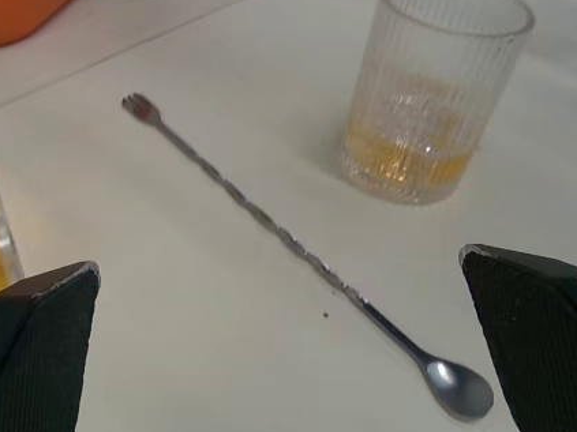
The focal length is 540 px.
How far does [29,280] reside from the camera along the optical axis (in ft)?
0.265

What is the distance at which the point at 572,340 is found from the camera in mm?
74

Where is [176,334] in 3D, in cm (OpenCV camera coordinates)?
(-4.6, 4.8, 21.5)

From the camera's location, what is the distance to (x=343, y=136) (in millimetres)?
333

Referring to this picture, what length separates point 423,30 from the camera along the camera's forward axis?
0.231 m

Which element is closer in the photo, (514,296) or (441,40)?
(514,296)

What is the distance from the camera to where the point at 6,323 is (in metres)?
0.066

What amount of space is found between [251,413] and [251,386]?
1.1cm

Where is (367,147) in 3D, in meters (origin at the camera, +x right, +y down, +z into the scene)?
(0.039, -0.035, 0.281)

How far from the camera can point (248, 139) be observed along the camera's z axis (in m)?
0.318

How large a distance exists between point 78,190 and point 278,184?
10.6cm

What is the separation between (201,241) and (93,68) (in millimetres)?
174

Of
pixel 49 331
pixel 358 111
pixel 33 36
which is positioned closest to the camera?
pixel 49 331

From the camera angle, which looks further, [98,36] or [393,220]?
[98,36]

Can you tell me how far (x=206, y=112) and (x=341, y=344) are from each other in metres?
0.175

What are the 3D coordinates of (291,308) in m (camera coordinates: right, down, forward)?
(0.000, 0.040, 0.234)

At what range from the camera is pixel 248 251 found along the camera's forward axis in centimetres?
25.5

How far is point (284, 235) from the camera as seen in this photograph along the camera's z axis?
26.6cm

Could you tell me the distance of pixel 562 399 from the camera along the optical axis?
77 mm

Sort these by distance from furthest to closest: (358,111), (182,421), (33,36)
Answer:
(33,36) > (358,111) > (182,421)

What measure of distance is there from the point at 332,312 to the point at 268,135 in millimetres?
129

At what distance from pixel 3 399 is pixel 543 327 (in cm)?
7.3

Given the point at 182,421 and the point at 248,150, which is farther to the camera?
the point at 248,150
